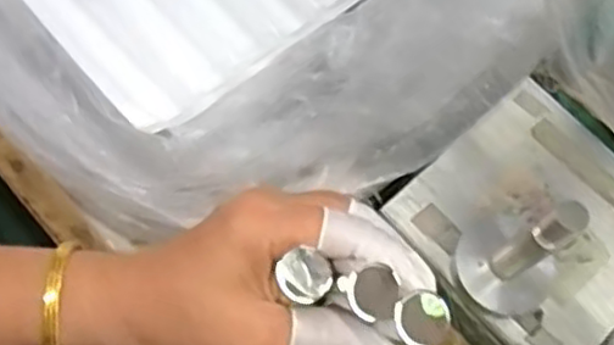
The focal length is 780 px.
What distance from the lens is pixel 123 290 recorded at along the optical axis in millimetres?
313

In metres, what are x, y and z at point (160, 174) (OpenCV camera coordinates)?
(-0.079, 0.001, 0.415)

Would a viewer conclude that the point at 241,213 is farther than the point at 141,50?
No

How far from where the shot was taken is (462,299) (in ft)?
1.335

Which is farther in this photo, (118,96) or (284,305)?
(118,96)

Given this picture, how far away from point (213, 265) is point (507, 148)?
0.658ft

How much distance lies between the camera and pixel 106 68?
41.8cm

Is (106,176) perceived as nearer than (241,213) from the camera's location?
No

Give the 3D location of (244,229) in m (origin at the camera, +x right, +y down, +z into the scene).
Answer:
(-0.025, 0.022, 0.306)

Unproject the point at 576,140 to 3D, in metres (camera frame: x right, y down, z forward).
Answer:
(0.151, -0.018, 0.440)

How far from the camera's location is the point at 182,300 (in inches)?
12.04

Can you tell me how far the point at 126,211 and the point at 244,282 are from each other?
0.456 feet

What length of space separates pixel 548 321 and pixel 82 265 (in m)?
0.231

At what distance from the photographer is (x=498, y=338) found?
0.405m

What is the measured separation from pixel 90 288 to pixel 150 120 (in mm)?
111

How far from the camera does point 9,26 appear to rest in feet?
1.415

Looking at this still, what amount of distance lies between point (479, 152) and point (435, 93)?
4.0 cm

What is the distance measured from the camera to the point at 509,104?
43.8 centimetres

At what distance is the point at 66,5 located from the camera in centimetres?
43.0

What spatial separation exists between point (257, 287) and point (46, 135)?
7.33 inches

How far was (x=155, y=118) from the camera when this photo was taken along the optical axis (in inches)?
15.86
